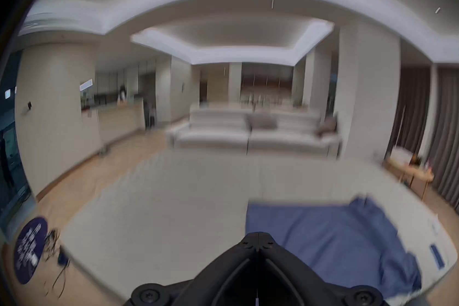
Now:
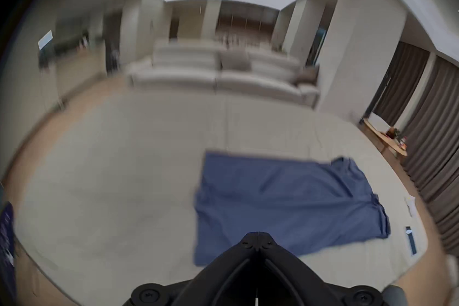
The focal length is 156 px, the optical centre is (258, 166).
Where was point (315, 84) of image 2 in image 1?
[336, 132]
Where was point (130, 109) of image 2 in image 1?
[180, 167]
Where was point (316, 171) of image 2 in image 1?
[336, 211]
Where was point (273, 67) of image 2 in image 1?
[296, 123]
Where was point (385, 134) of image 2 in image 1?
[409, 163]
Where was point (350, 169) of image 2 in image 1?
[366, 204]
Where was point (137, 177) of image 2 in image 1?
[194, 219]
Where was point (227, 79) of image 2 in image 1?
[257, 138]
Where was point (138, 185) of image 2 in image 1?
[195, 224]
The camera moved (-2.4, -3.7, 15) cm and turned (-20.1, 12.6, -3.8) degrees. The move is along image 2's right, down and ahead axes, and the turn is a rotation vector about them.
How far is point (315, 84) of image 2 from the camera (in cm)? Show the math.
Same point in image 1: (336, 132)
Lens distortion: too large to triangulate
Depth ≈ 194.8 cm
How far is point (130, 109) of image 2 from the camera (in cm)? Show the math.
Same point in image 1: (180, 167)
Lens distortion: too large to triangulate
Depth ≈ 58.9 cm
